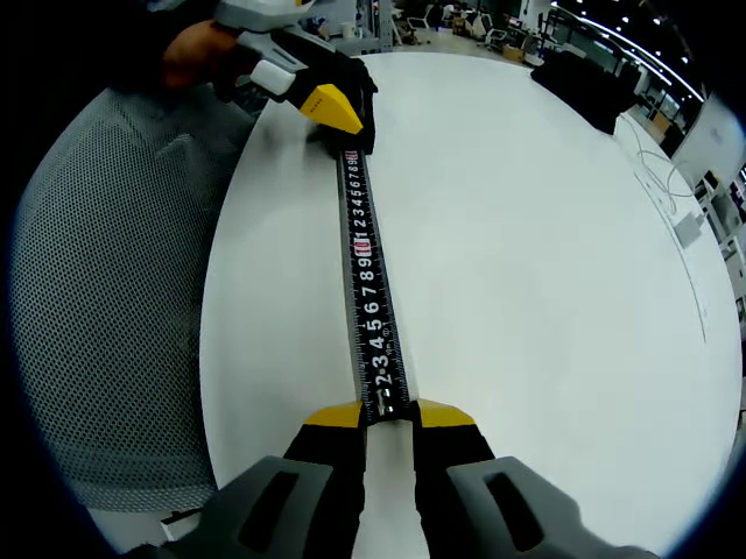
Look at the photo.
Prompt: Would a ruler show the black tape measure as wider than 1 centimetre? (yes/no)
Response: Yes.

Prompt: How far is the black tape measure from where the picture was taken in cm? Just the number.
Response: 11.4

